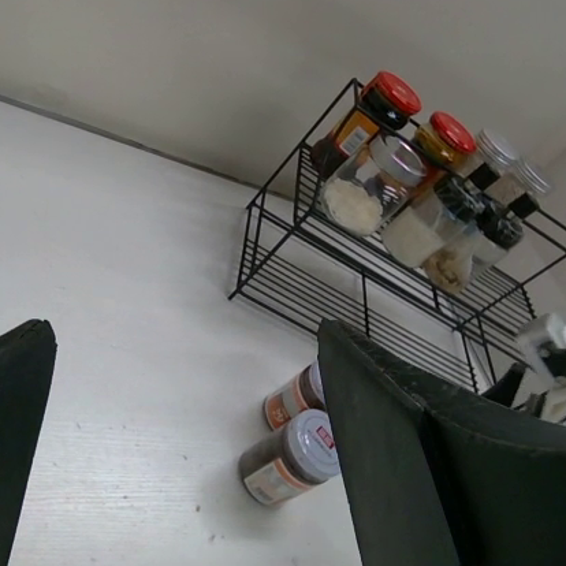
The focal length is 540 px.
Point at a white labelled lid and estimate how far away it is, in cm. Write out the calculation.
Position in the image: (309, 434)
Edge pixels: (303, 412), (318, 480)
Span in the image = sqrt((318 - 303)**2 + (480 - 412)**2) = 70 px
Physical span ~ 5.9 cm
Depth = focal length * physical span / span in the image = 540 * 5.9 / 70 = 45.5 cm
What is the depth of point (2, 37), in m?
0.637
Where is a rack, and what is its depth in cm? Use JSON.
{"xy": [480, 338], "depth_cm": 94.0}
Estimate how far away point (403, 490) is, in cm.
8.5
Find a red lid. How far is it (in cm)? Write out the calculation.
Position in the image: (453, 133)
Edge pixels: (433, 113), (472, 151)
Span in the image = sqrt((472 - 433)**2 + (151 - 113)**2) = 54 px
Physical span ~ 6.4 cm
Depth = focal length * physical span / span in the image = 540 * 6.4 / 54 = 64.0 cm
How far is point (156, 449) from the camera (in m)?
0.496
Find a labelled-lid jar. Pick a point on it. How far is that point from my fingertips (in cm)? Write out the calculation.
Where the fingertips would meet: pixel (185, 329), depth ~ 14.9 cm
Labelled-lid jar: pixel (291, 461), depth ~ 47.0 cm
Forward = object depth - fingertip depth = 47.0 - 14.9 = 32.1 cm
Right of the fingertips ~ 8.1 cm
Down from the fingertips ~ 15.1 cm
Distance = sqrt(forward**2 + right**2 + down**2) = sqrt(32.1**2 + 8.1**2 + 15.1**2) = 36.4 cm
